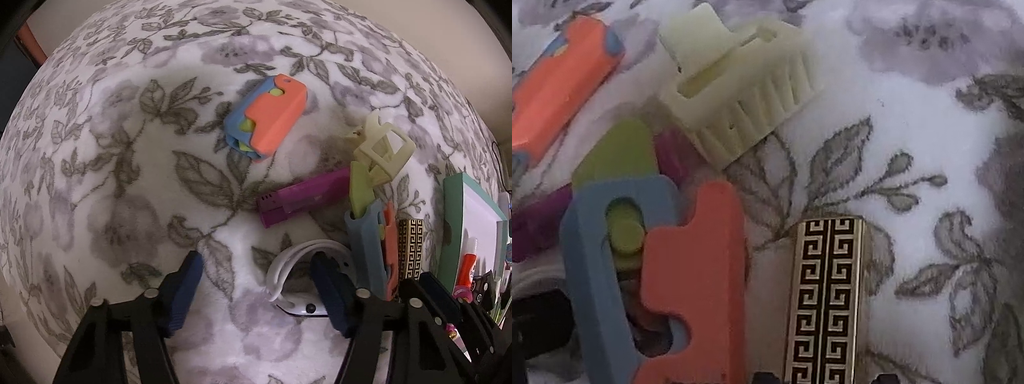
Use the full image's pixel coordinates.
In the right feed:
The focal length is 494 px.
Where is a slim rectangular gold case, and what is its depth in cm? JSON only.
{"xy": [824, 319], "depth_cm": 13.1}
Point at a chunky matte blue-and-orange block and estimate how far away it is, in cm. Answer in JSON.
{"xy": [660, 303], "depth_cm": 12.9}
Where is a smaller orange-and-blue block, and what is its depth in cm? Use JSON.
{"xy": [560, 91], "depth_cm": 17.8}
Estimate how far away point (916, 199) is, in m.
0.16
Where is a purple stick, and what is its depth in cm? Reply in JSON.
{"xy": [536, 231], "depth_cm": 16.5}
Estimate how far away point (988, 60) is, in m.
0.17
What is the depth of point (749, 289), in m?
0.16
